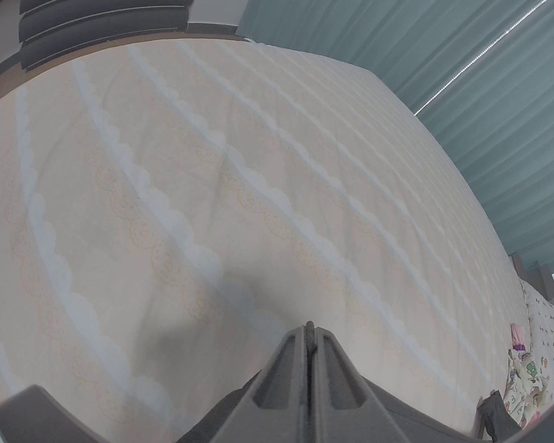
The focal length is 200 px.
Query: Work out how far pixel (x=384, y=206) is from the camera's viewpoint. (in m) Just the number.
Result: 0.23
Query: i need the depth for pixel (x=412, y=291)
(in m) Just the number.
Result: 0.18
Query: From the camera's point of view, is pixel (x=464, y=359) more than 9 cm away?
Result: Yes
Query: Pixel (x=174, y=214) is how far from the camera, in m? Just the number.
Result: 0.13
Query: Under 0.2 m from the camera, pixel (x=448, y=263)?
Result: No
